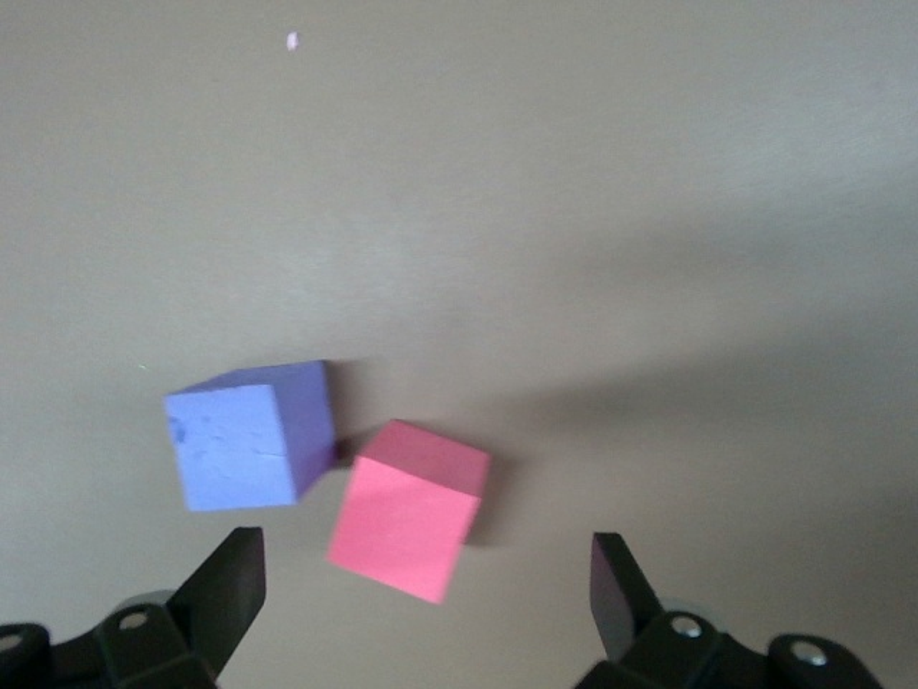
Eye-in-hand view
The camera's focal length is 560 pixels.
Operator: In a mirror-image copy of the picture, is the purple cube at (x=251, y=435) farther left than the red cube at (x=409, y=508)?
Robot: no
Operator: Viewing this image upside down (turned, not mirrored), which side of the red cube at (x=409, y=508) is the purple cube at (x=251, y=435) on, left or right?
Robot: right
